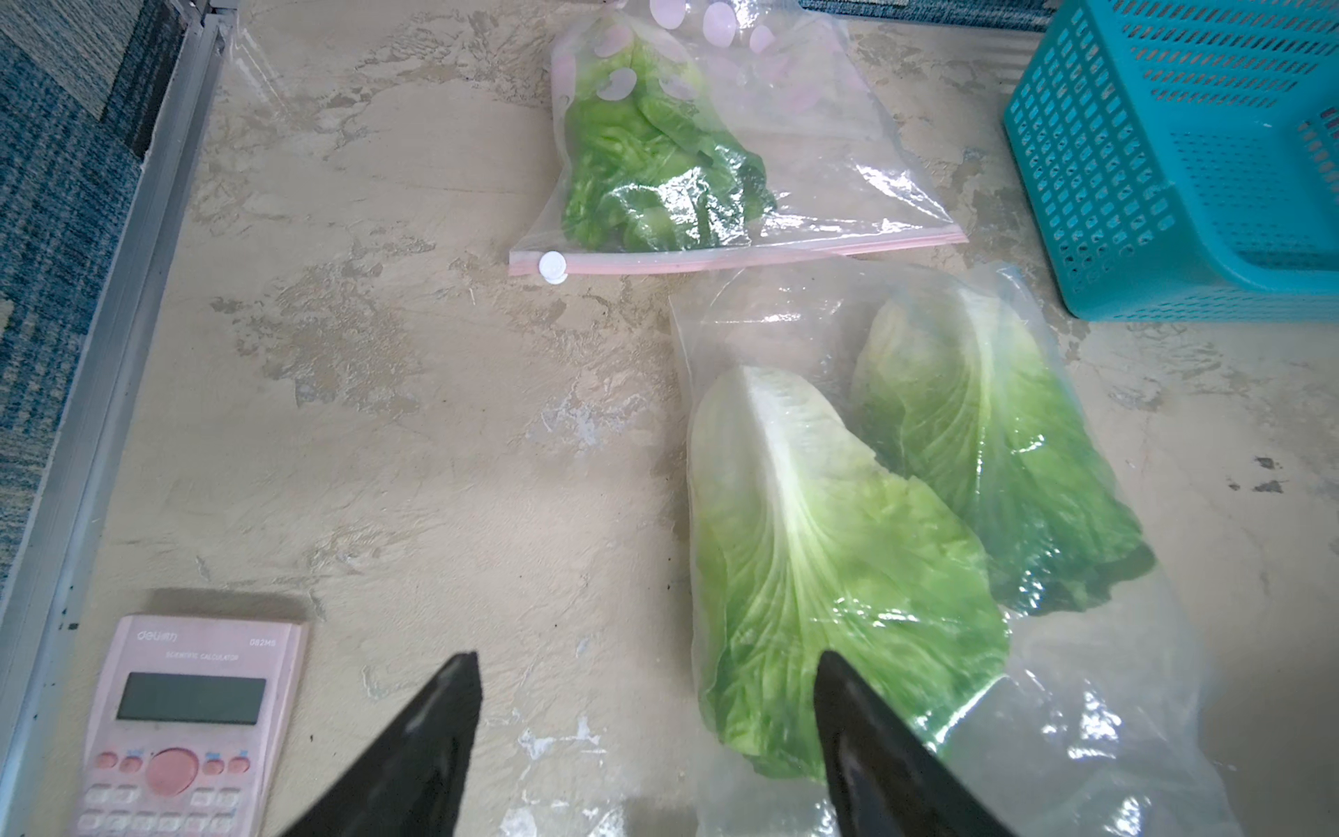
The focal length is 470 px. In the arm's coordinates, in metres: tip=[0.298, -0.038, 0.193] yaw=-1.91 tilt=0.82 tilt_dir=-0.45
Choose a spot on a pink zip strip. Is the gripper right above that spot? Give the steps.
Pink zip strip: pixel (725, 258)
Going straight down, the gripper lands at: (610, 617)
Offset right in the image ≈ 0.058 m
Offset up in the image ≈ 0.177 m
Image right, in the arm's axes = (cos(yaw), sin(yaw)) = (cos(-1.91), sin(-1.91)) = (-0.333, -0.943)
Image up, in the arm's axes = (-sin(yaw), cos(yaw)) = (0.943, -0.333)
Move = offset right × image right + offset up × image up = 0.058 × (-0.333, -0.943) + 0.177 × (0.943, -0.333) = (0.148, -0.114) m
New position = tip + move = (0.298, -0.038) + (0.148, -0.114) = (0.446, -0.152) m
Distance to move = √(0.148² + (-0.114)²) = 0.187 m
Lined up (within 0.02 m)? 0.187 ≥ 0.02, so no
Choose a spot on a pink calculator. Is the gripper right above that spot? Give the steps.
Pink calculator: pixel (187, 725)
Going straight down, the gripper lands at: (610, 617)
Offset right in the image ≈ -0.193 m
Offset up in the image ≈ -0.042 m
Image right, in the arm's axes = (cos(yaw), sin(yaw)) = (cos(-1.91), sin(-1.91)) = (-0.333, -0.943)
Image up, in the arm's axes = (-sin(yaw), cos(yaw)) = (0.943, -0.333)
Move = offset right × image right + offset up × image up = -0.193 × (-0.333, -0.943) + (-0.042) × (0.943, -0.333) = (0.025, 0.196) m
New position = tip + move = (0.298, -0.038) + (0.025, 0.196) = (0.323, 0.158) m
Distance to move = √(0.025² + 0.196²) = 0.198 m
Lined up (within 0.02 m)? 0.198 ≥ 0.02, so no
